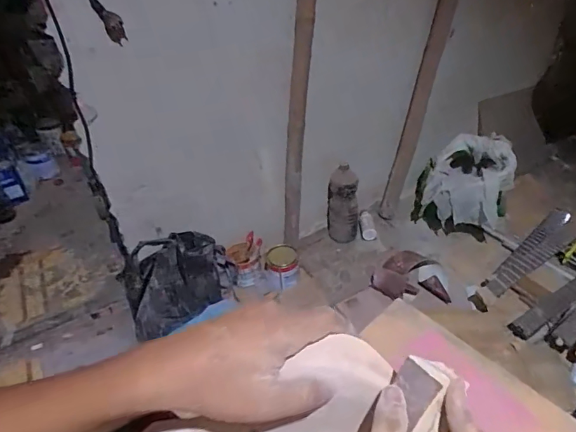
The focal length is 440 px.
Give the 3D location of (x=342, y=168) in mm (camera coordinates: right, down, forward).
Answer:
(189, -164, 1488)

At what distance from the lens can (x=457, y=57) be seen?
1491 millimetres

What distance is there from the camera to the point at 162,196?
4.471ft

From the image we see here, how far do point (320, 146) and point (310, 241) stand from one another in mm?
359

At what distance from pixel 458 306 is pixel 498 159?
520mm

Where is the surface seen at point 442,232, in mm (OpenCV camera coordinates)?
(577, 62, 1582)

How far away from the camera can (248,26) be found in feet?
4.06

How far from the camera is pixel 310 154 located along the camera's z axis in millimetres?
1526

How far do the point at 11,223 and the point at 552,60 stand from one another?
85.93 inches

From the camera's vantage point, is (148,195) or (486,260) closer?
(148,195)

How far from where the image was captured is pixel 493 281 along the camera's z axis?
51.68 inches

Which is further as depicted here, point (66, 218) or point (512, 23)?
point (66, 218)

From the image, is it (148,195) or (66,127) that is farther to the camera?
(66,127)

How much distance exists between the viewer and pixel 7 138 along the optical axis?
204.5 centimetres

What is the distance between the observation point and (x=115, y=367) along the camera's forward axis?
33.0 centimetres

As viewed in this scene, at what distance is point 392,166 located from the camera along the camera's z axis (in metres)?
1.62

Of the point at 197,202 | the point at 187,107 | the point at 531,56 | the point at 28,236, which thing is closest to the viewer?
the point at 187,107

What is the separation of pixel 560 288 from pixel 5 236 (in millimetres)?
1983

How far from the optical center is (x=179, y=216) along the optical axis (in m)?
1.39

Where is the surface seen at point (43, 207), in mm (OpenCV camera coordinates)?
(-957, -37, 1893)

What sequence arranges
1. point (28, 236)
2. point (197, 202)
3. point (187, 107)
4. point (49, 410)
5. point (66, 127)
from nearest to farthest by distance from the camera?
1. point (49, 410)
2. point (187, 107)
3. point (197, 202)
4. point (28, 236)
5. point (66, 127)

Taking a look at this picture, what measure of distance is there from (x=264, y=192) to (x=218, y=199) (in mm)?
142

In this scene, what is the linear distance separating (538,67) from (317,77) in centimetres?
94.1
